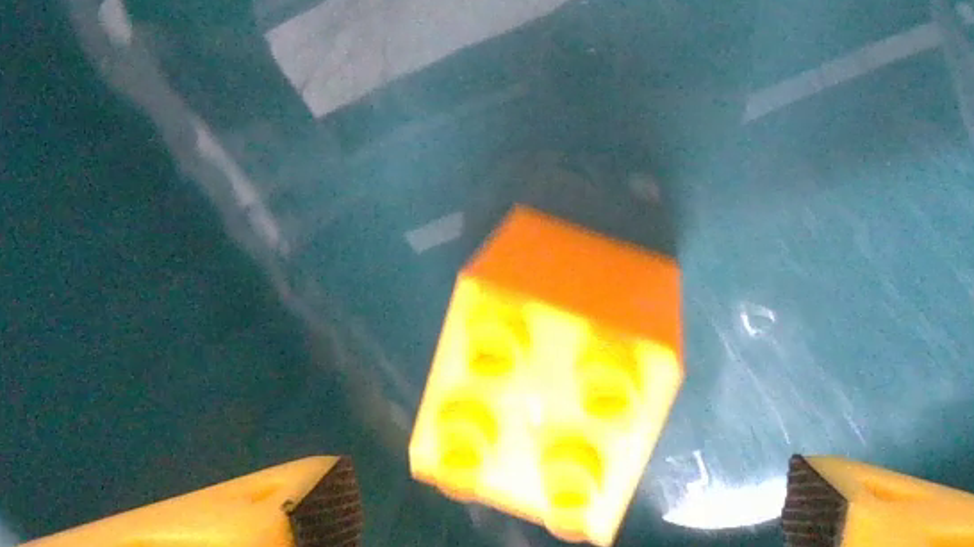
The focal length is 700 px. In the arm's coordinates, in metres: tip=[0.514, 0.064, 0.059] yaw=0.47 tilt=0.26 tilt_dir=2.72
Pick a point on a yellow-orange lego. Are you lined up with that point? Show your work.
Yellow-orange lego: at (548, 394)
Going straight down, the gripper lands at: (578, 475)
Offset right in the image ≈ -0.004 m
Offset up in the image ≈ 0.010 m
Image right, in the arm's axes = (cos(yaw), sin(yaw)) = (cos(0.47), sin(0.47)) = (0.892, 0.453)
Image up, in the arm's axes = (-sin(yaw), cos(yaw)) = (-0.453, 0.892)
Move = offset right * image right + offset up * image up = -0.004 * (0.892, 0.453) + 0.010 * (-0.453, 0.892) = (-0.008, 0.007) m
New position = tip + move = (0.514, 0.064) + (-0.008, 0.007) = (0.506, 0.071) m
Length of the move = sqrt((-0.008)^2 + 0.007^2) = 0.011 m
Lined up (within 0.02 m)? 0.011 < 0.02, so yes
